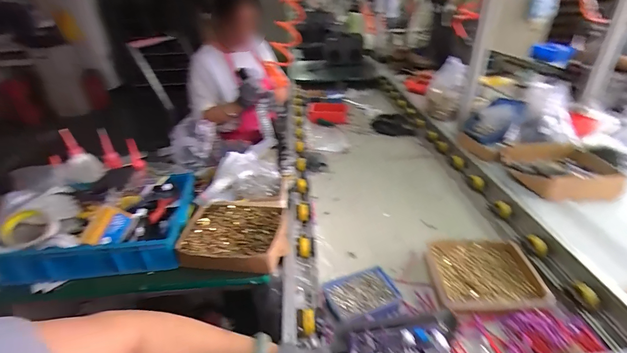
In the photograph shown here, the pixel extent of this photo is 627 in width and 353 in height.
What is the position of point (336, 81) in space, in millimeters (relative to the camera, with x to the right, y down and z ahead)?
(150, -610, 2087)

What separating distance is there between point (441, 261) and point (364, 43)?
2.021 m

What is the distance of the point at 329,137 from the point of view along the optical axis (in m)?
1.513

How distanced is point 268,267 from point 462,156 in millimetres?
832

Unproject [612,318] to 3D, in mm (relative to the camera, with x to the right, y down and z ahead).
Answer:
(554, 263, 599)

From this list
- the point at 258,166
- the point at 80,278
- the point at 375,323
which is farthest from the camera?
the point at 258,166

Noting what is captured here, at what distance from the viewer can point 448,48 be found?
191.9 centimetres

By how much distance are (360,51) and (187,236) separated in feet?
6.962

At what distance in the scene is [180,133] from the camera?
1001 mm

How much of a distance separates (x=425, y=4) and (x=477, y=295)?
2077 mm

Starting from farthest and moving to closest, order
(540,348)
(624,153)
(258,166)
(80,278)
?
(624,153)
(258,166)
(80,278)
(540,348)

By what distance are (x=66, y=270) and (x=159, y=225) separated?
194 mm

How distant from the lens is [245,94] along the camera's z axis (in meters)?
1.342

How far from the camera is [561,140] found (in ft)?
3.306

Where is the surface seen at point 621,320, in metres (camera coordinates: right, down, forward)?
(0.562, 0.261, 0.590)

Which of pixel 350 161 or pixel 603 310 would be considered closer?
pixel 603 310

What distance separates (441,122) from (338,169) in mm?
503

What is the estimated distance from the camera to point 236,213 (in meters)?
0.795

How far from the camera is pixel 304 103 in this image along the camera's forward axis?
177.3 centimetres

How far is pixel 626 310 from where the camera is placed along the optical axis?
592mm

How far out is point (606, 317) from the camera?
23.80 inches

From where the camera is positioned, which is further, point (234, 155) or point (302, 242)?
point (234, 155)

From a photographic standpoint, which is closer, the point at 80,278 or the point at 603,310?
the point at 603,310
